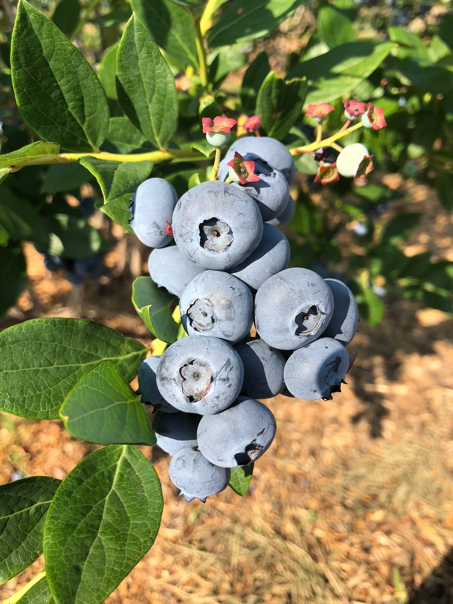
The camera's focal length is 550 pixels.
> Of the cluster of blueberries and the green leaf seen at (147, 85), which lies nearer to the camera?
cluster of blueberries
> Which of point (326, 95) or the blueberry seen at (217, 225) is the shorter distance from the camera?
blueberry seen at (217, 225)
> Relative to the camera, is point (229, 60) farther off than point (153, 14)? Reply YES or NO.
YES.
> At what distance from the camera does point (280, 4) appear (mm)? Digits only.
149
> How much distance lies between the cluster of blueberries seen at (226, 315) and the green leaf seen at (147, 85), point to point (mm)? Digits only.
63
> How far is the blueberry seen at (217, 225) from point (326, 95) (mm)? Digits only.
79
